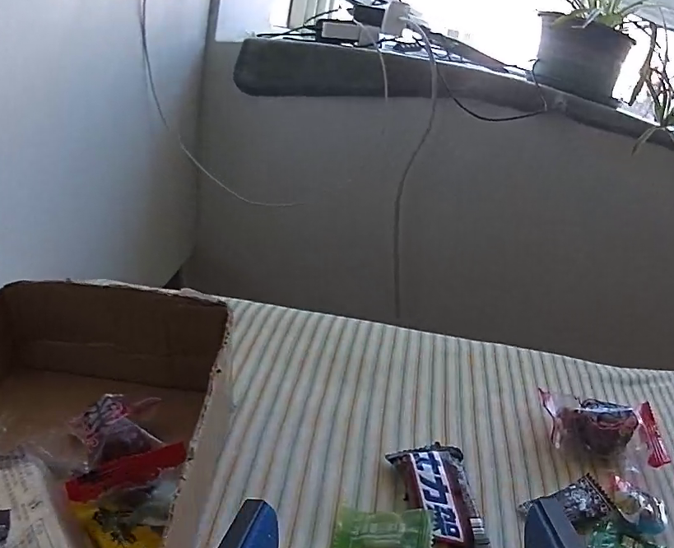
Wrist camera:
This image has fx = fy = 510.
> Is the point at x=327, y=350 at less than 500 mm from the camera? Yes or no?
yes
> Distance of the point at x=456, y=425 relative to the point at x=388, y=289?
44.8 cm
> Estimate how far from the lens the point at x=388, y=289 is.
72.7 cm
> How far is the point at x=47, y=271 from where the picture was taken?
38.7 cm
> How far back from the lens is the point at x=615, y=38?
56.8 cm
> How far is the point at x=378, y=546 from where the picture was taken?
19.7 cm
